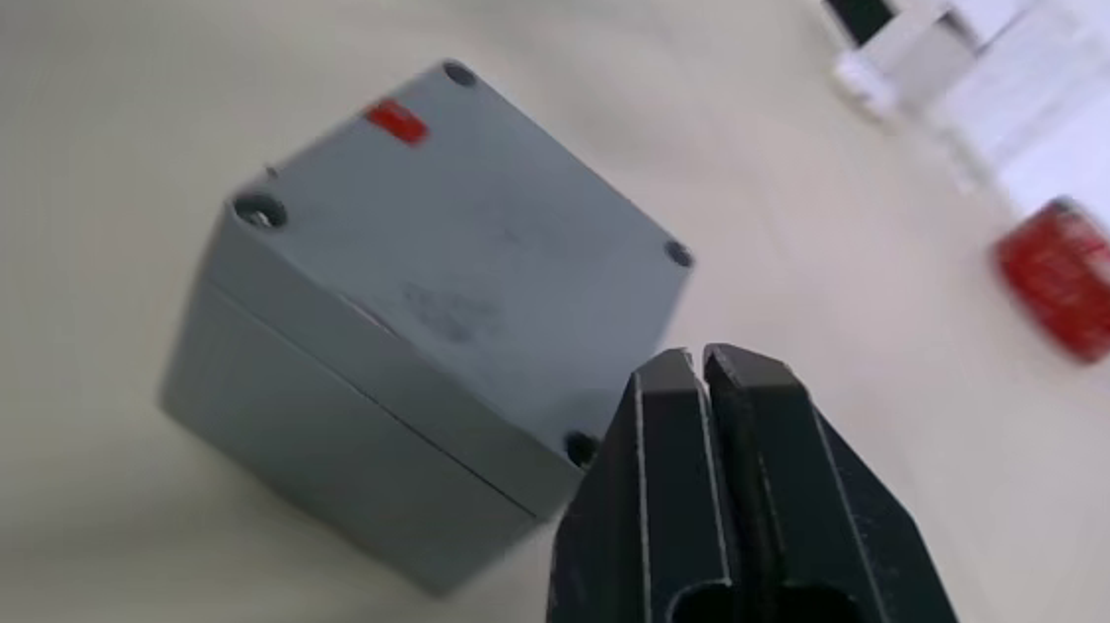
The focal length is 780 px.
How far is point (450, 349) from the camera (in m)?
0.112
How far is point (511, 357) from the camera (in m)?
0.117
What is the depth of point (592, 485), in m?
0.076
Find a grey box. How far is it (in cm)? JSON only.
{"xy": [426, 302], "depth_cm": 11.5}
